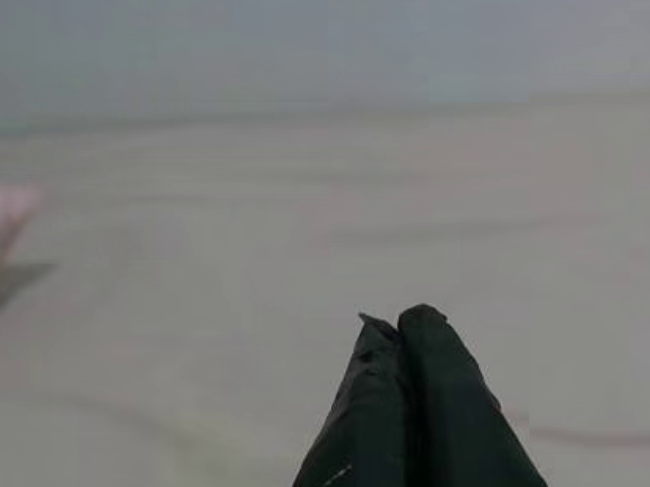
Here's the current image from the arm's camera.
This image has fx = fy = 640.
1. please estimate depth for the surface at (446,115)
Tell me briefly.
I'd say 0.839 m.
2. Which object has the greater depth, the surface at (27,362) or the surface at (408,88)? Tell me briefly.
The surface at (408,88).
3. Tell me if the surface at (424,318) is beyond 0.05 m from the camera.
Yes.
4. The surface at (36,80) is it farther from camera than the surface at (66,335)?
Yes.
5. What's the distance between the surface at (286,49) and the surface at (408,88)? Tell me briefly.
~0.170 m
